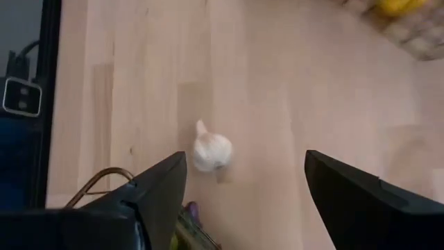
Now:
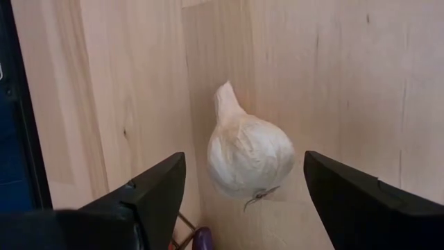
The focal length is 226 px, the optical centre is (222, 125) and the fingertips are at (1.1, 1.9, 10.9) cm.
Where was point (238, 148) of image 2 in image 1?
[210, 142]
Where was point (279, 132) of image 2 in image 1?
[227, 138]
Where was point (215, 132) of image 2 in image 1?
[197, 138]
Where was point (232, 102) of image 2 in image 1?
[203, 128]
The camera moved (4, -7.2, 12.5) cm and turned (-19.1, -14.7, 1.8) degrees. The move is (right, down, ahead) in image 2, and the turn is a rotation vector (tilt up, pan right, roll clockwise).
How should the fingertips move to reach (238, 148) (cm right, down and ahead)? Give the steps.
In image 1: (210, 142)
Lens distortion: small
With the camera's turn undone = (210, 142) rotated by (19.1, 14.7, -1.8) degrees = (269, 64)
Shift in y = 64 - 148 = -84 px
Pixels from centre = 64 - 125 = -61 px
Depth = (focal length * move down - pixels from centre * move ahead) / shift = (226 * (-7.2) - (-61) * 12.5) / (-84) = (-1627.2 - (-762.5)) / (-84) = -864.7 / (-84) = 10.3 cm
Right of the camera = (x - centre x) * depth / focal length = (238 - 222) * 10.3 / 226 = 0.7 cm
Down from the camera = (y - centre y) * depth / focal length = (148 - 125) * 10.3 / 226 = 1.0 cm
From the fingertips = (right, down, depth) - fingertips = (0.7, 1.0, 10.3) - (1.1, 1.9, 10.9) = (-0.4, -0.9, -0.6) cm
If I closed now, would that point be between the fingertips? yes
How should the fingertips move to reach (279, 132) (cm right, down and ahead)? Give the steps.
In image 1: (227, 138)
Lens distortion: small
With the camera's turn undone = (227, 138) rotated by (19.1, 14.7, -1.8) degrees = (288, 58)
Shift in y = 58 - 132 = -74 px
Pixels from centre = 58 - 125 = -67 px
Depth = (focal length * move down - pixels from centre * move ahead) / shift = (226 * (-7.2) - (-67) * 12.5) / (-74) = (-1627.2 - (-837.5)) / (-74) = -789.7 / (-74) = 10.7 cm
Right of the camera = (x - centre x) * depth / focal length = (279 - 222) * 10.7 / 226 = 2.7 cm
Down from the camera = (y - centre y) * depth / focal length = (132 - 125) * 10.7 / 226 = 0.3 cm
From the fingertips = (right, down, depth) - fingertips = (2.7, 0.3, 10.7) - (1.1, 1.9, 10.9) = (1.6, -1.6, -0.2) cm
If I closed now, would that point be between the fingertips? maybe
